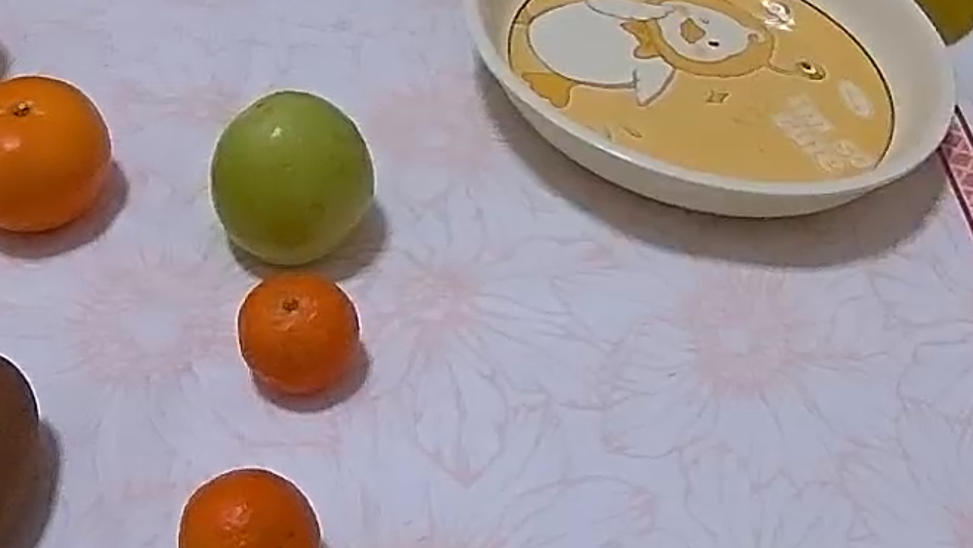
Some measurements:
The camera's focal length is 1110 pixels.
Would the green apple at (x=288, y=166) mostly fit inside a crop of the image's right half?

No

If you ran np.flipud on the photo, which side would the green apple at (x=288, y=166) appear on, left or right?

Left

